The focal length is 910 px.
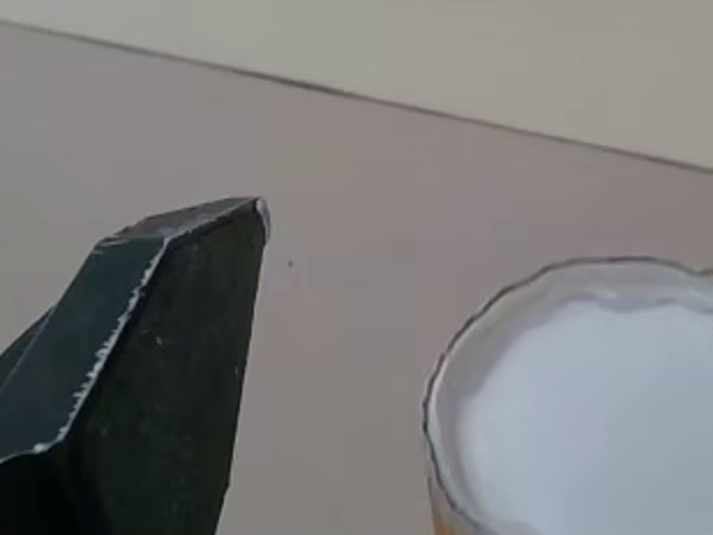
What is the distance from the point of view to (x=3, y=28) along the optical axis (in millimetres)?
465

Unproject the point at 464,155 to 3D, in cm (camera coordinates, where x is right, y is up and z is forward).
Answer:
(3.7, 3.9, 31.4)

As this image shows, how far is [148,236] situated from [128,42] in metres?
0.37

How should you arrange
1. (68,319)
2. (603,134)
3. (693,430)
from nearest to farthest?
(68,319)
(693,430)
(603,134)

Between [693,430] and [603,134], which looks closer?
[693,430]

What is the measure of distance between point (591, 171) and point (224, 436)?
22.8 centimetres

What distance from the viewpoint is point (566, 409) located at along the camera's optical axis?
0.411 ft

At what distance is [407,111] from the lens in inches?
13.41

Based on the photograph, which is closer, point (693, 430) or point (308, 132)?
point (693, 430)

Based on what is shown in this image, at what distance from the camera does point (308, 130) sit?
34.4 centimetres

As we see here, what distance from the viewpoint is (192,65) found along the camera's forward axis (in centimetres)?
39.9

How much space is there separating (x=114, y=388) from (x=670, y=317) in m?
0.09

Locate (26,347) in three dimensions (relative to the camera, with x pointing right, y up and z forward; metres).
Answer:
(-0.023, -0.005, 0.068)

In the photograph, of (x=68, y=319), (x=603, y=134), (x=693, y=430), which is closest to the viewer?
(x=68, y=319)

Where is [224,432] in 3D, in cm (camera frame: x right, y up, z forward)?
(-1.2, -1.5, 8.9)

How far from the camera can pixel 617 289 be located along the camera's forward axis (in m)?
0.14

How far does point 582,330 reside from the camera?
13.4 centimetres

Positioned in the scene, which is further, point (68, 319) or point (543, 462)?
point (543, 462)

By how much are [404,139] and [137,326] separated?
0.871 ft

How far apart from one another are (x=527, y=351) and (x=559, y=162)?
0.587 ft

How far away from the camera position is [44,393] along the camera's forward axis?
0.06m

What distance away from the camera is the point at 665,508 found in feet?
0.36
